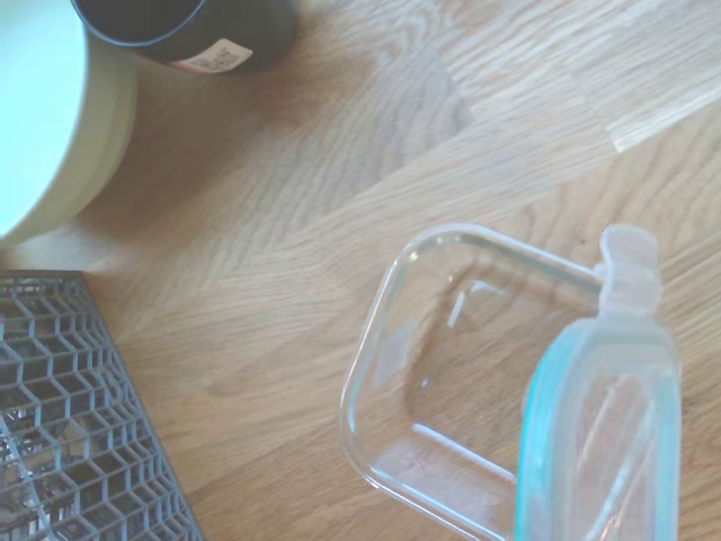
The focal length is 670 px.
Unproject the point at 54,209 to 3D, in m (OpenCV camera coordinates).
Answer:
(-0.159, -0.033, 0.345)

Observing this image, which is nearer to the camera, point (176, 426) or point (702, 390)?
point (702, 390)

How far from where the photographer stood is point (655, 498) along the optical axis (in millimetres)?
321

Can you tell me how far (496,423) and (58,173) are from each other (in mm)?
248

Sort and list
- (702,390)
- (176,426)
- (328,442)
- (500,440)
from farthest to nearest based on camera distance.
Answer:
1. (176,426)
2. (328,442)
3. (500,440)
4. (702,390)

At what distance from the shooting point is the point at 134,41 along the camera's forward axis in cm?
32.6

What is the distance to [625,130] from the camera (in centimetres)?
32.6

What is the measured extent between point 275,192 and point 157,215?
0.081 m

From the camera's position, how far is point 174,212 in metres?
0.410

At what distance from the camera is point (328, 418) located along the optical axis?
0.379 metres

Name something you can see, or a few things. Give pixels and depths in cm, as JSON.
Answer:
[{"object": "box", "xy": [451, 372], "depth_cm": 35.5}, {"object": "lid", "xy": [602, 433], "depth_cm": 32.5}]

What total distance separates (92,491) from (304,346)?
0.132 m

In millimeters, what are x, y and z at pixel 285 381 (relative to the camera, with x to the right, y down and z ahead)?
(-48, 61, 388)

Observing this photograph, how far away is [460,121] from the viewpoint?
0.351 meters

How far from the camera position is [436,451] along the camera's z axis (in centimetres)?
35.9

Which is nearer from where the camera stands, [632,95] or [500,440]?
[632,95]

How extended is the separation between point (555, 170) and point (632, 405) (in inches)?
4.68

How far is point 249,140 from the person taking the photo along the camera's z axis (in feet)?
1.286
